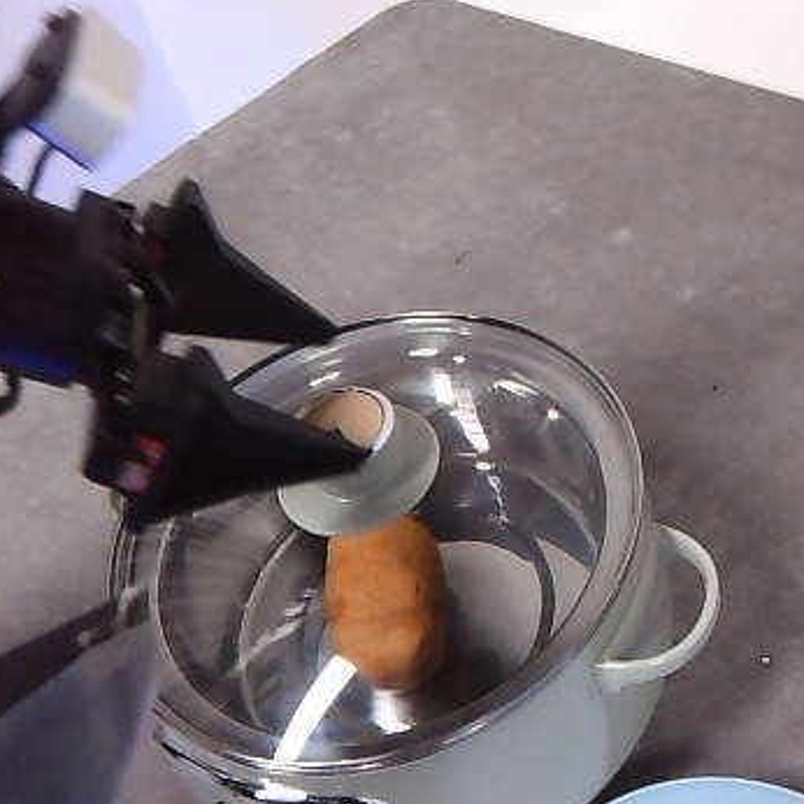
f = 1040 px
If the camera image were flipped horizontally, on which side of the potato at (389, 596) would the lid at (510, 447) appear, left or right?

Left.

Suppose I rotate this shot 90° counterclockwise to make it portrait. Will the lid at (510, 447) sit lower or higher in the frame than the potato at (389, 596)?

Higher.

